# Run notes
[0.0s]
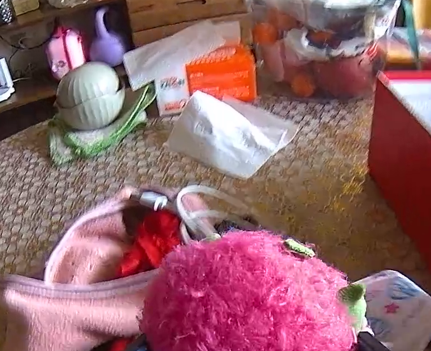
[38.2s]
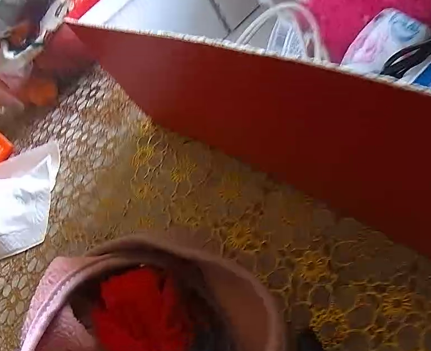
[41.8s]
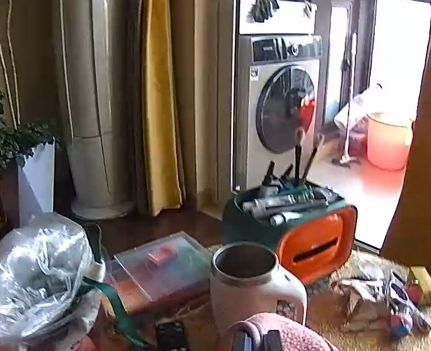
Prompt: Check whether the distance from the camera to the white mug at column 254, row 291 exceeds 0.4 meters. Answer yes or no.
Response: Yes.

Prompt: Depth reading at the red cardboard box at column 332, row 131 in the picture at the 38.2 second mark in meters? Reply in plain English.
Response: 0.139 meters or so.

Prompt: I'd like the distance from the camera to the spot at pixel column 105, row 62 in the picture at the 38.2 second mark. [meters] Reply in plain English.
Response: The depth is 0.258 meters.

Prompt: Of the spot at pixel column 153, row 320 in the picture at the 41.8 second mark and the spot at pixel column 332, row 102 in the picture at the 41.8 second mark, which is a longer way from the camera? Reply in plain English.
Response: That would be the spot at pixel column 332, row 102 in the picture at the 41.8 second mark.

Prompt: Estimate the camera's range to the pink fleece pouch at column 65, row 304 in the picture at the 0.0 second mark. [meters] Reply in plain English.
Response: Its depth is about 0.246 meters.

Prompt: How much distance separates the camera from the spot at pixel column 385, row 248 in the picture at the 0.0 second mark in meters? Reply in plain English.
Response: Depth: 0.323 meters.

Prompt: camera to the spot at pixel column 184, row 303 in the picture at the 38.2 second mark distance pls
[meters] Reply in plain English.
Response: Looks like 0.173 meters.

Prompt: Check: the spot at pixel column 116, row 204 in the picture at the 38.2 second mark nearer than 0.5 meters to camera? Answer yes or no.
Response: Yes.

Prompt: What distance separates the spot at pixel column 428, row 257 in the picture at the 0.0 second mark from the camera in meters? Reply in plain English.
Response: That's 0.293 meters.

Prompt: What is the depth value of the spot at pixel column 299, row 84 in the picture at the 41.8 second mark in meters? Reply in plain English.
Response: 2.228 meters.

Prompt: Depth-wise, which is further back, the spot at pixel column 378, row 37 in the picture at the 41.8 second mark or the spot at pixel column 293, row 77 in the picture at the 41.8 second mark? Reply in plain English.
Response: I think the spot at pixel column 378, row 37 in the picture at the 41.8 second mark.

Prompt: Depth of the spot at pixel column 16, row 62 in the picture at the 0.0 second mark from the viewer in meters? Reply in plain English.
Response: I'd say 1.806 meters.

